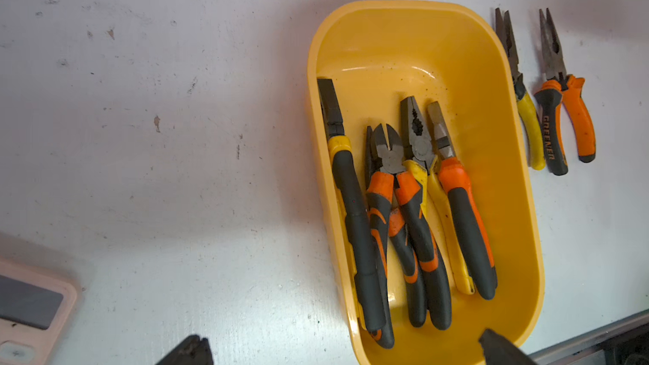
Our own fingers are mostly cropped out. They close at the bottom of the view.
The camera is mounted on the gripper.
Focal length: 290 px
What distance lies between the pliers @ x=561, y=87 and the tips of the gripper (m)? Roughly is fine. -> My estimate: 0.36 meters.
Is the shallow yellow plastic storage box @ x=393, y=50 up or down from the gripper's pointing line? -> Shift up.
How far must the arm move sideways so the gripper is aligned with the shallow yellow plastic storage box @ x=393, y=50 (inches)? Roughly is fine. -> Close to 2 inches to the right.
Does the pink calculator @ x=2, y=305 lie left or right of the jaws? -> My answer: left.
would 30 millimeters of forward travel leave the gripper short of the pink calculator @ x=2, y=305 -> yes
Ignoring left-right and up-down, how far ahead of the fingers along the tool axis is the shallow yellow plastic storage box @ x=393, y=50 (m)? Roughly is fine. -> Roughly 0.21 meters.
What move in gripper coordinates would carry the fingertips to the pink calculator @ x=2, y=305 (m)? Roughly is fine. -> It's 0.19 meters to the left, 0.04 meters down and 0.05 meters forward.
